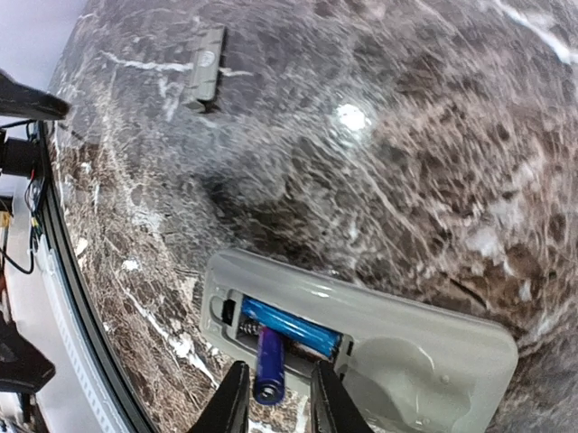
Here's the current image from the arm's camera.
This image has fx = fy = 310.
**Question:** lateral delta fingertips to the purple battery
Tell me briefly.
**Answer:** Approximately 4 millimetres left.

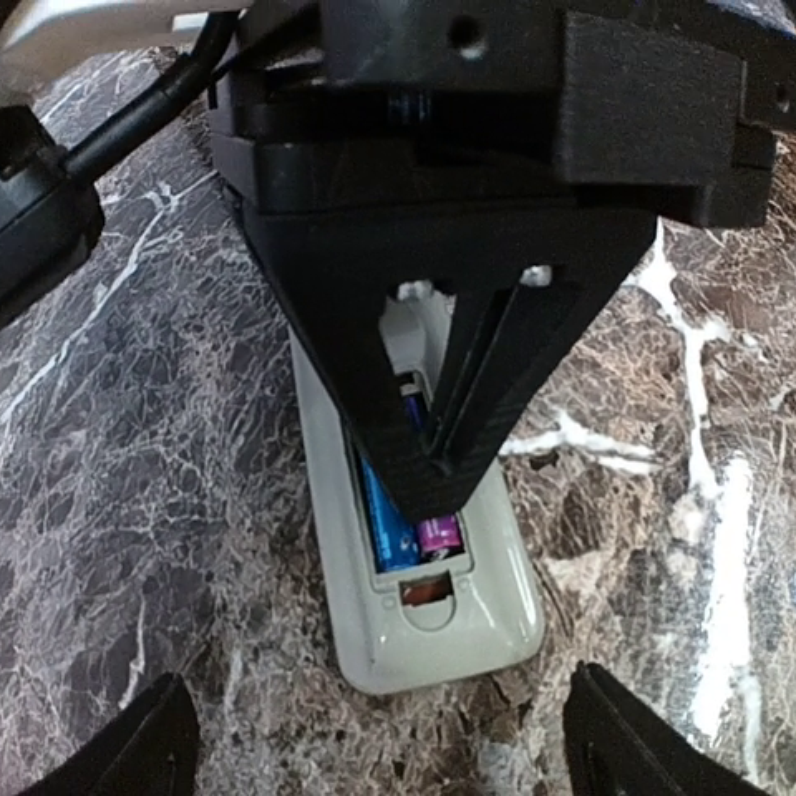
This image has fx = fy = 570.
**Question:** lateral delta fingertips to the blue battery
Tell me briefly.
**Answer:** Approximately 3 millimetres right.

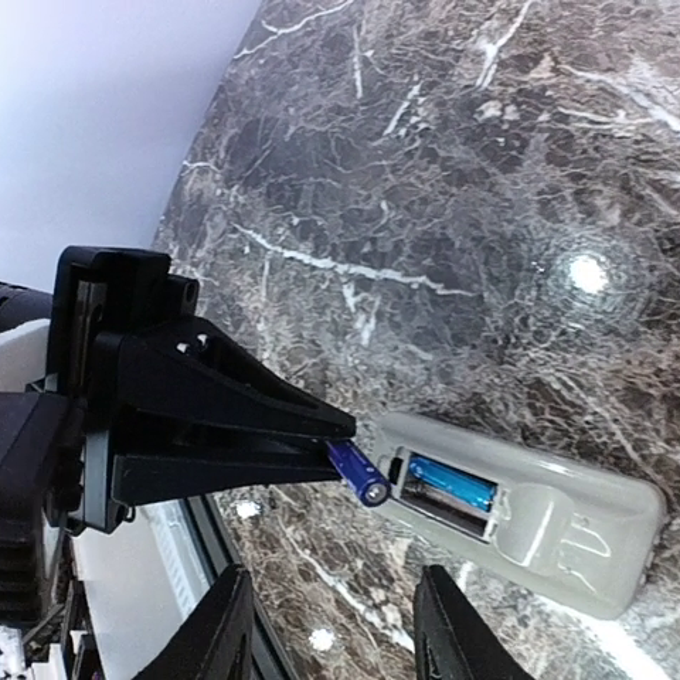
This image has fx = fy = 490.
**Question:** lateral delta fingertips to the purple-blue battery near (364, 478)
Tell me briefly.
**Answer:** Approximately 9 millimetres right.

